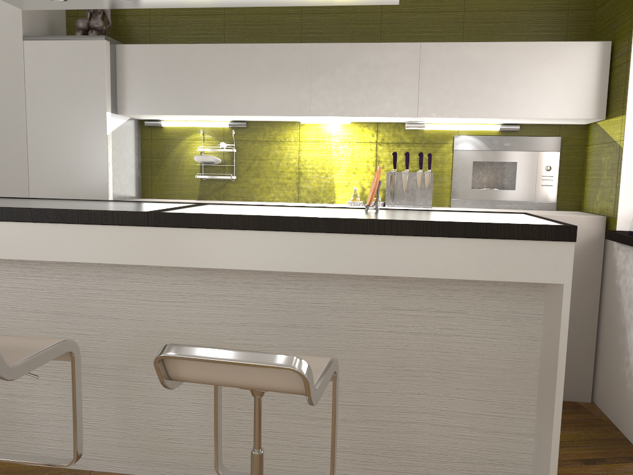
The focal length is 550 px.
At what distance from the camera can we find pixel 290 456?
7.31ft

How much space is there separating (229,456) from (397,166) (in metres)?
2.13

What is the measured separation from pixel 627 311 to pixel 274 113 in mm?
2242

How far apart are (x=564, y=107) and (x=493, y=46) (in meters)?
0.54

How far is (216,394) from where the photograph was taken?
5.78 feet

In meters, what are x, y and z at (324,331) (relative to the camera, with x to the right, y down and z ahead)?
(0.03, 0.37, 2.15)

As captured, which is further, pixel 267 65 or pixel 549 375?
pixel 267 65

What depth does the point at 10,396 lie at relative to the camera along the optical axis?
236 cm

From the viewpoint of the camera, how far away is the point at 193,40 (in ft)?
12.2

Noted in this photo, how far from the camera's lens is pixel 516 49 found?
3.15 meters

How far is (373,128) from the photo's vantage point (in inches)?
143

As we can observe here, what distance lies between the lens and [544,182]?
11.5 ft

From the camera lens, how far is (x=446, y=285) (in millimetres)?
2074

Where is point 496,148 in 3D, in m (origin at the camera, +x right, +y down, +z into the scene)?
(1.15, -0.57, 3.52)

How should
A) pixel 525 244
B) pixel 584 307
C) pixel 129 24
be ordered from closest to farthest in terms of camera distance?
pixel 525 244, pixel 584 307, pixel 129 24

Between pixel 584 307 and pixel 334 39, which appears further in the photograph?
pixel 334 39

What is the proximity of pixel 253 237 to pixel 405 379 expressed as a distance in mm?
819

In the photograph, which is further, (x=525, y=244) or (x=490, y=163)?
(x=490, y=163)

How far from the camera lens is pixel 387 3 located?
2.25 meters

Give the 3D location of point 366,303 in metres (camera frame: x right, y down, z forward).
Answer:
(0.19, 0.26, 2.12)

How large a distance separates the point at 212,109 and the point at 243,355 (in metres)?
2.40

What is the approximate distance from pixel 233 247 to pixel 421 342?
81cm

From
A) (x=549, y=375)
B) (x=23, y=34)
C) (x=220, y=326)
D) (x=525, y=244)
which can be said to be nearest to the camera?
(x=525, y=244)
